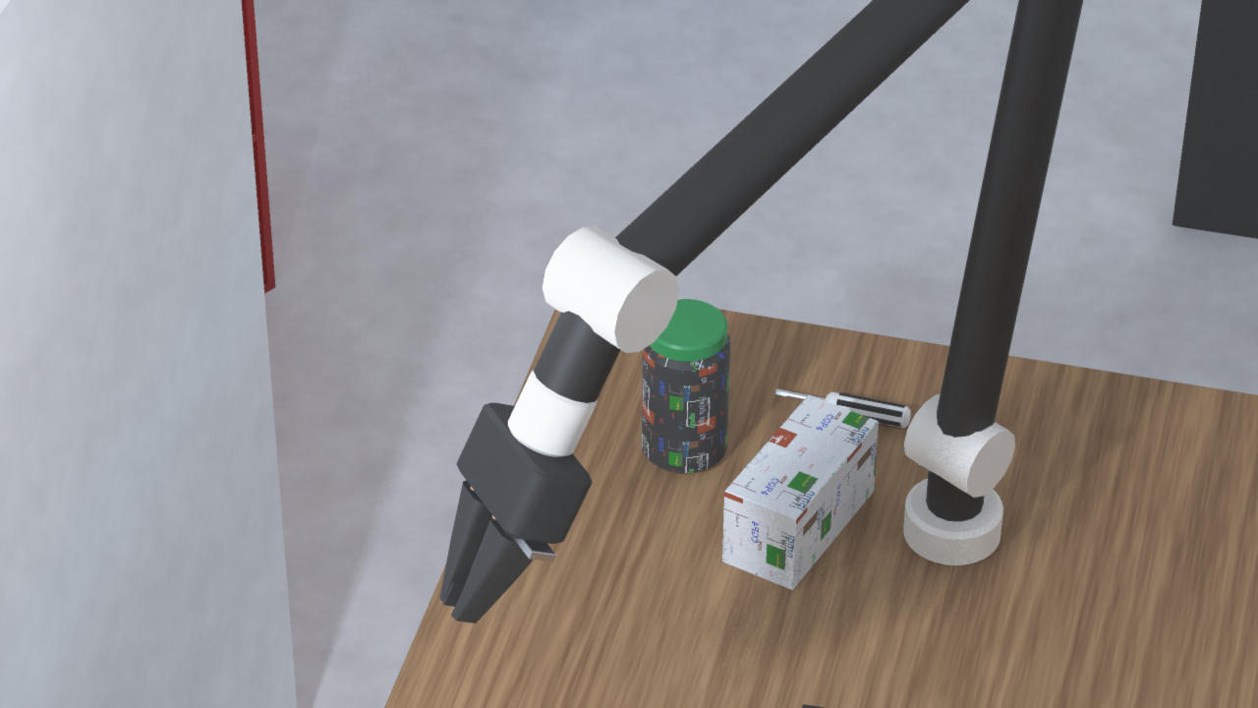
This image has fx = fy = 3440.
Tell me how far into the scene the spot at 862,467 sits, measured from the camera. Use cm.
269 centimeters
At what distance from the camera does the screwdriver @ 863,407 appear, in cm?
279 centimeters
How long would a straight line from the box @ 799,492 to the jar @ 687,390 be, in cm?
13 centimeters
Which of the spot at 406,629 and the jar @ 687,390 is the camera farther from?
the spot at 406,629
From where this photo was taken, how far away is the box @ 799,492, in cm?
262 centimeters
